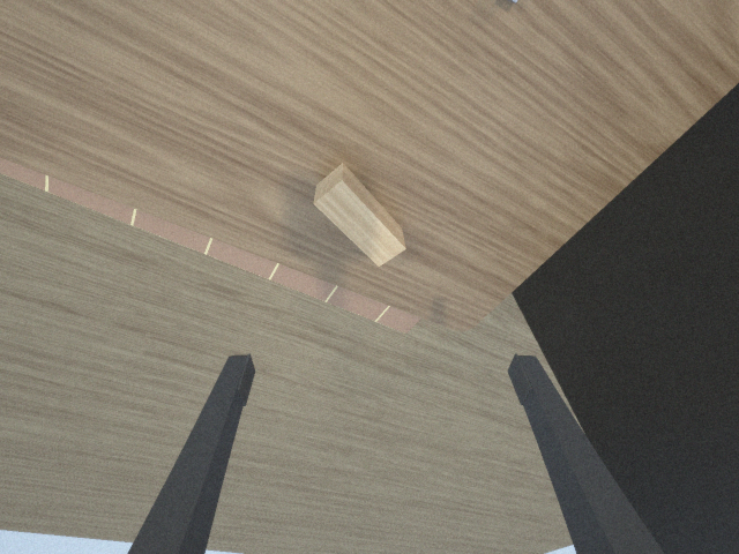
Q1. Estimate how far from the lens the surface at (120, 254) is. In inches, please. Reply in plain English.
A1. The depth of the surface at (120, 254) is 45.3 inches.

Q2. Can you measure the surface at (81, 120) to the block at pixel (359, 215), in inches? Reply in plain English.
A2. The real-world distance between the surface at (81, 120) and the block at pixel (359, 215) is approximately 6.5 inches.

Q3. What's farther from the viewpoint: the surface at (352, 416) or the block at pixel (359, 215)? Reply in plain English.
A3. Between the surface at (352, 416) and the block at pixel (359, 215), the one lying at greater depth is the surface at (352, 416).

Q4. does the surface at (385, 456) exceed 60 inches in distance from the camera
Return a boolean.
A4. True

Q5. Depth to the surface at (23, 105), please. In inches, please. Reply in plain English.
A5. Relative to the camera, the surface at (23, 105) sits at a depth of 7.4 inches.

Q6. What's the camera depth reading for the surface at (156, 181), in inches? Reply in plain English.
A6. Along the camera's viewing axis, the surface at (156, 181) is 8.6 inches out.

